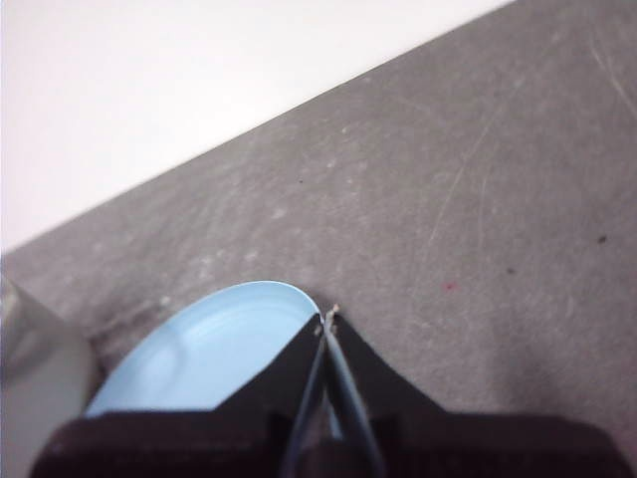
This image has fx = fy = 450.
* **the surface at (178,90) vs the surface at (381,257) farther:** the surface at (178,90)
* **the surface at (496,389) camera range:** 22.2 cm
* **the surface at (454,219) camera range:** 33.2 cm
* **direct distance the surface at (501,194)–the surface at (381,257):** 9.8 cm
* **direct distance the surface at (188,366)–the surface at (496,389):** 23.1 cm
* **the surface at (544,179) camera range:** 31.7 cm
